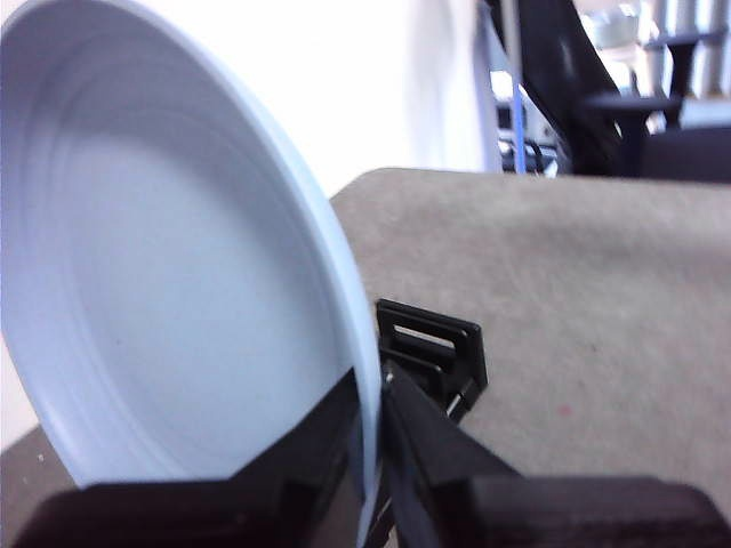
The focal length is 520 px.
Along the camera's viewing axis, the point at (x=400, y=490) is 9.7 centimetres out.
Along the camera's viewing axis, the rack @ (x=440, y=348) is 52.3 centimetres out.
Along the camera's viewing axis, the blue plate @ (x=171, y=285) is 17.6 centimetres out.
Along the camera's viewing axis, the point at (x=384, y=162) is 112.0 centimetres out.
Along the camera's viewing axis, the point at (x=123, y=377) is 20.4 centimetres out.
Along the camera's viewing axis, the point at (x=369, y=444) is 11.2 centimetres out.
